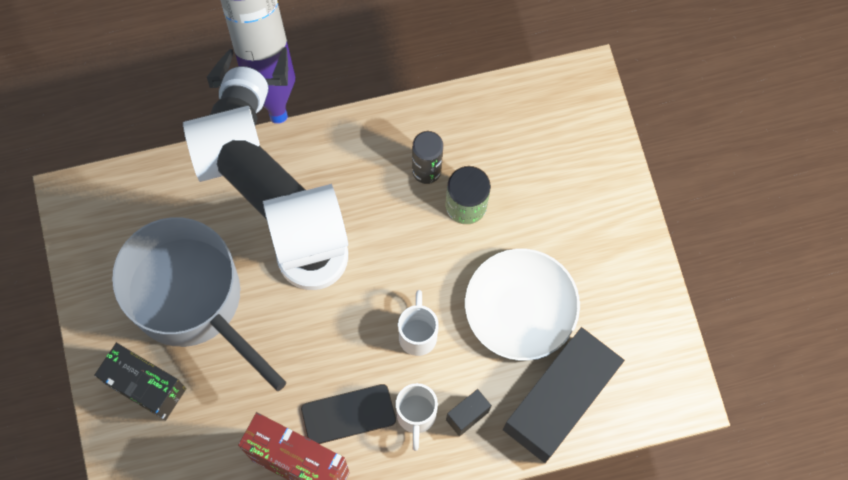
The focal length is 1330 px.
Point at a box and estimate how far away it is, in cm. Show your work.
Position in the image: (563, 395)
Endpoints: (523, 446), (602, 343)
Size in pixels = √((602 − 523)² + (446 − 343)²) = 130 px
Real size ≈ 21.6 cm
Depth = focal length × real size / size in pixels = 1330 × 21.6 / 130 = 221.0 cm
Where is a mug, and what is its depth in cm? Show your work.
Position in the image: (416, 410)
Endpoints: (416, 384), (416, 450)
Size in pixels = 450 − 384 = 66 px
Real size ≈ 11.0 cm
Depth = focal length × real size / size in pixels = 1330 × 11.0 / 66 = 221.7 cm
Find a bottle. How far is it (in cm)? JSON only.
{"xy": [260, 46], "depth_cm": 216.8}
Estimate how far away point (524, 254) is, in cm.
230.3
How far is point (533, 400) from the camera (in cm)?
217.4
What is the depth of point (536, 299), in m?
2.31
